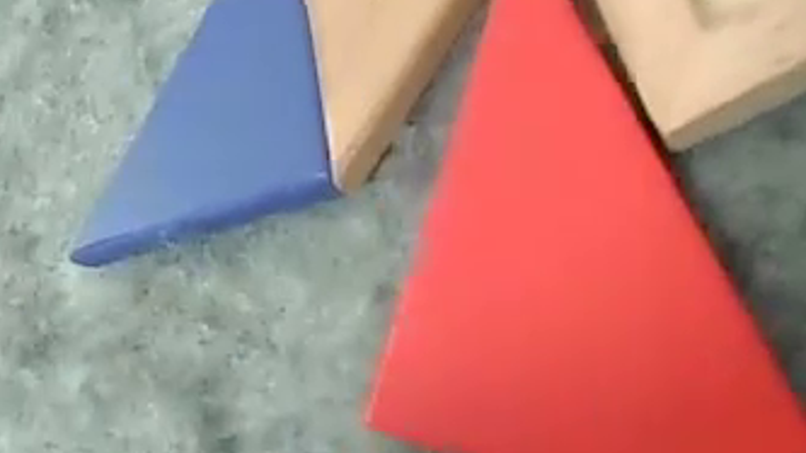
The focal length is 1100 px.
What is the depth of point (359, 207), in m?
0.139
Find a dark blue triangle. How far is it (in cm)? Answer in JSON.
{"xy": [228, 151], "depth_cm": 13.9}
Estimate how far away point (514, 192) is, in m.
0.124
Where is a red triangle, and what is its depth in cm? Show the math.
Pixel: (577, 350)
Opposite edges: (421, 444), (720, 271)
Apparent span = sqrt((720 - 421)^2 + (444 - 271)^2) = 345 px
Real span: about 3.7 cm
Depth = focal length * real span / apparent span = 1100 * 3.7 / 345 = 11.8 cm
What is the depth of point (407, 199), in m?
0.137
